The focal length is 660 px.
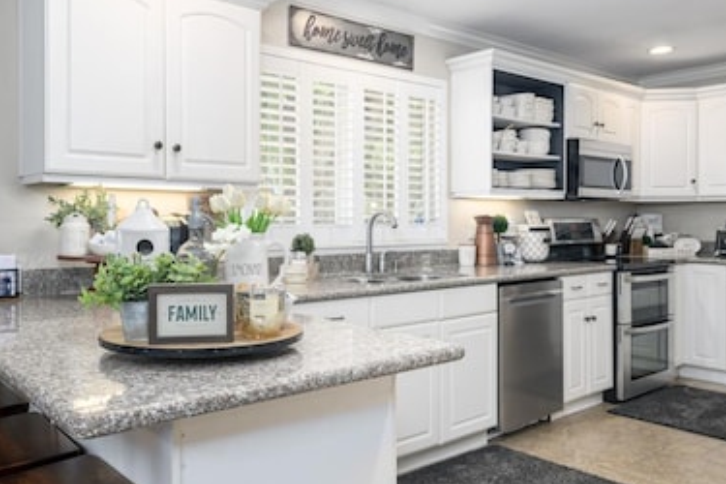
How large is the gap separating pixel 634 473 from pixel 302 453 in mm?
2451

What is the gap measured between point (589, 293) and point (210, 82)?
2774mm

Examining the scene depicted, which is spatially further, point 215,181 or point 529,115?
point 529,115

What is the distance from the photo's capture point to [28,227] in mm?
2691

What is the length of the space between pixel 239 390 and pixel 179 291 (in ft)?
1.04

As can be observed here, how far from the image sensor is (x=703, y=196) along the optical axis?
549 cm

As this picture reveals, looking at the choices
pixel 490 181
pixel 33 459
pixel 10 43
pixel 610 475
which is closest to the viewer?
pixel 33 459

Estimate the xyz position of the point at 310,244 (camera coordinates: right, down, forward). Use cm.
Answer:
(-28, 1, 351)

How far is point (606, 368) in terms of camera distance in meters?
4.50

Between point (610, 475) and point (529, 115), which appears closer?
point (610, 475)

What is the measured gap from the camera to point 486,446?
145 inches

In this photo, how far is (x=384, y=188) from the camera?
4069mm

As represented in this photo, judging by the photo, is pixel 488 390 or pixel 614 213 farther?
pixel 614 213

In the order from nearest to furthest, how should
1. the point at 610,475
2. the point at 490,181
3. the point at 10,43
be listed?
the point at 10,43, the point at 610,475, the point at 490,181

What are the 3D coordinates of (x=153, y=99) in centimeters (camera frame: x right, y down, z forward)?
(-88, -60, 271)

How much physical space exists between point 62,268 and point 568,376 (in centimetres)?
299

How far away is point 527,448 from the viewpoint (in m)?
3.68

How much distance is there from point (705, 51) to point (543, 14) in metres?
1.81

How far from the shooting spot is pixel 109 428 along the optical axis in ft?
3.46

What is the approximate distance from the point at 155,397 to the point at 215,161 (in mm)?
1894

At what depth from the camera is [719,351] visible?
508cm

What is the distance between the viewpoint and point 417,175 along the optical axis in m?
4.28

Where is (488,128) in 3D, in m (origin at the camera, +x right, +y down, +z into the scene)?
(0.80, -0.73, 4.31)
